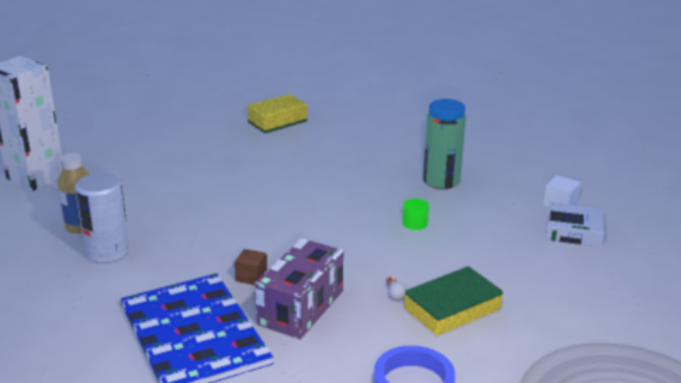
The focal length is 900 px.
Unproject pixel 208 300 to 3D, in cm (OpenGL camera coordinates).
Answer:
(-18.1, -15.0, -122.5)

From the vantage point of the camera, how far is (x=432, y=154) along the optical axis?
150.1cm

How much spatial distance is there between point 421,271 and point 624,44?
111.2 cm

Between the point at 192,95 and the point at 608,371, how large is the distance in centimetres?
108.4

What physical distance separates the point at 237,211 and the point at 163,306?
0.935 feet

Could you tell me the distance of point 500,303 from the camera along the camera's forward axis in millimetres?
1228

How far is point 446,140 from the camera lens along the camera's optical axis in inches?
58.24

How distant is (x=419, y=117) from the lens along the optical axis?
1.788 meters

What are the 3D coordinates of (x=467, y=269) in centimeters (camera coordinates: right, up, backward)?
(17.9, -11.0, -126.5)

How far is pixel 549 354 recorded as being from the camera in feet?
3.678

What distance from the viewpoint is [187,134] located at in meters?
1.712

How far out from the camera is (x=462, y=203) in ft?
4.892

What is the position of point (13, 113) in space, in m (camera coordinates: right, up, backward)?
(-0.534, 0.127, -1.447)

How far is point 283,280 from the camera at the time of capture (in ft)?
3.829

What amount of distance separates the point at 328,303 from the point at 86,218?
1.226 ft

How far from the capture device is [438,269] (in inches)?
51.96
